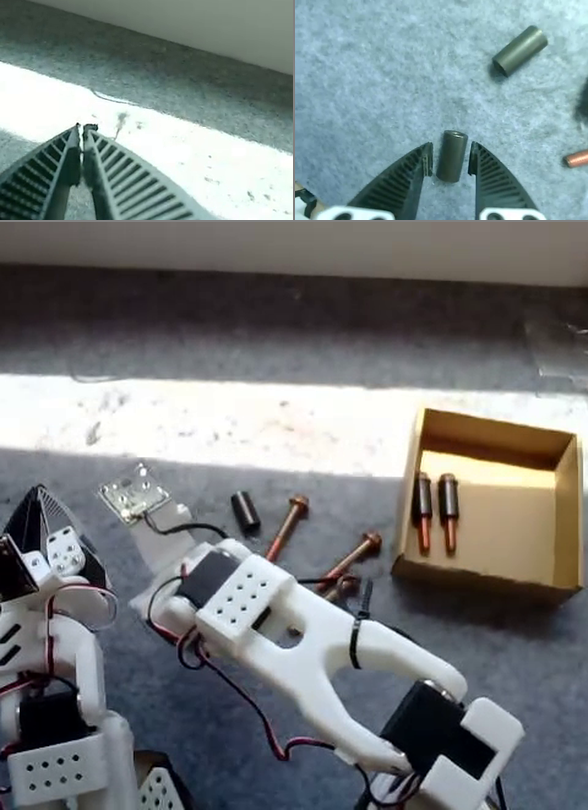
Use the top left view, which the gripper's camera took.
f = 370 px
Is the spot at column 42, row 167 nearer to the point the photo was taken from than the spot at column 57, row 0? Yes
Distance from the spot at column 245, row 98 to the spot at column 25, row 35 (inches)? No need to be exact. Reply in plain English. The real-world distance between the spot at column 25, row 35 and the spot at column 245, row 98 is approximately 10 inches.
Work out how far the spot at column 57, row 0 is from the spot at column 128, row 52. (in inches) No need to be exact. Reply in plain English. The 3D distance between the spot at column 57, row 0 and the spot at column 128, row 52 comes to 5 inches.
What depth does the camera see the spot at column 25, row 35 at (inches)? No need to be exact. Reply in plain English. The distance between the camera and the spot at column 25, row 35 comes out to 16 inches.
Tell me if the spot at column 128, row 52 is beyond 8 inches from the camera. Yes
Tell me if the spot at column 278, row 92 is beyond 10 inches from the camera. Yes
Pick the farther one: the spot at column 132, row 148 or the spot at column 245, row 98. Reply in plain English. Comparing the spot at column 132, row 148 with the spot at column 245, row 98, the object at greater depth is the spot at column 245, row 98.
